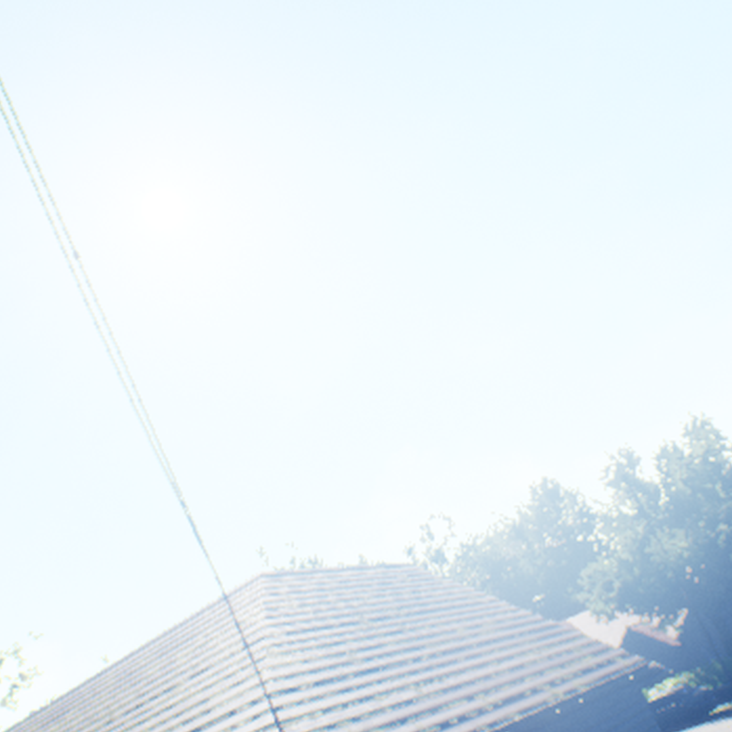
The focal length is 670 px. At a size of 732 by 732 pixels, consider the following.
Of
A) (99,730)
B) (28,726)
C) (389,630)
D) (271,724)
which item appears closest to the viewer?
(271,724)

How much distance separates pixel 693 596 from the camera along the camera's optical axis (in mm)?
36761

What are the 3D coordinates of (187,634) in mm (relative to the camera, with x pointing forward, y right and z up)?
(15716, -3983, -6150)

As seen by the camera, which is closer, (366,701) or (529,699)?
(366,701)

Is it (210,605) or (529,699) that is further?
(210,605)

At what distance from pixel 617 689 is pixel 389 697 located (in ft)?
17.5

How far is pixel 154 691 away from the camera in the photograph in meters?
13.9

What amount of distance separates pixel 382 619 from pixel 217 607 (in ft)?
13.8

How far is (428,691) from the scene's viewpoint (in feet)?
35.8

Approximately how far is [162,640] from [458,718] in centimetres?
941

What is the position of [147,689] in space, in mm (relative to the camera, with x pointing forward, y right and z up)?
(14337, -4429, -6695)

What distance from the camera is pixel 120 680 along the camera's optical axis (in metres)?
16.6

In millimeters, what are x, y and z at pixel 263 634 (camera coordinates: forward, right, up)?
(11988, -1743, -4719)

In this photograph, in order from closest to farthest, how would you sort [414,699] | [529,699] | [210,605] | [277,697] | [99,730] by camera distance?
1. [277,697]
2. [414,699]
3. [529,699]
4. [99,730]
5. [210,605]

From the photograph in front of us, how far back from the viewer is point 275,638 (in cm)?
1183

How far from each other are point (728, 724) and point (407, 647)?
76.4 feet

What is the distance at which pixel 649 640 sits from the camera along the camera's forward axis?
1830 inches

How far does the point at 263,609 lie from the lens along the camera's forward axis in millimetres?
13203

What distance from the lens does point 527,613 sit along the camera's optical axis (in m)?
16.7

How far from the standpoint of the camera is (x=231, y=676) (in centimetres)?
1138

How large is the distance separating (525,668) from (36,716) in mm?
15115

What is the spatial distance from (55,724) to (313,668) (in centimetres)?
1052

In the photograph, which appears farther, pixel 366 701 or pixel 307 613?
pixel 307 613
